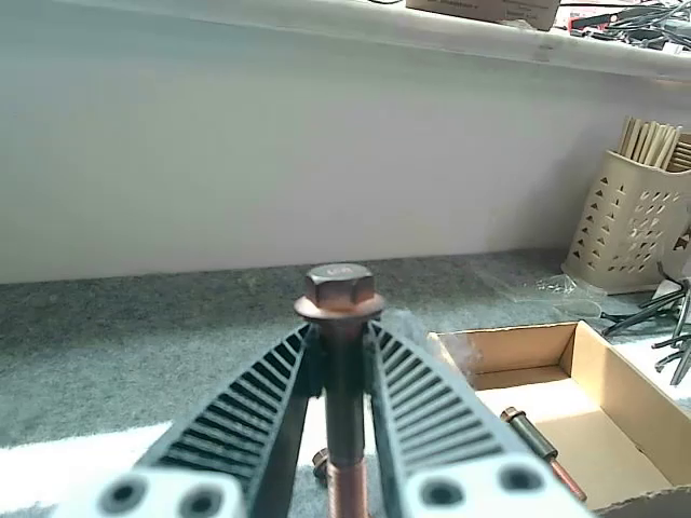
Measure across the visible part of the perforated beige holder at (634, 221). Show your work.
Real size ≈ 14.9 cm
Edge pixels: (614, 292), (658, 168)
Size in the image = √((658 - 614)² + (292 - 168)²) = 132 px
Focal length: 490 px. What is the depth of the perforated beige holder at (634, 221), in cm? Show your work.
Depth = focal length · real size / size in the image = 490 · 14.9 / 132 = 55.3 cm
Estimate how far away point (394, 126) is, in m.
0.494
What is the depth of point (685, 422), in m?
0.335
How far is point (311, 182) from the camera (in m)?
0.495
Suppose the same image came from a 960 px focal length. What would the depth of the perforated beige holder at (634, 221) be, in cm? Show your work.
Depth = focal length · real size / size in the image = 960 · 14.9 / 132 = 108.4 cm
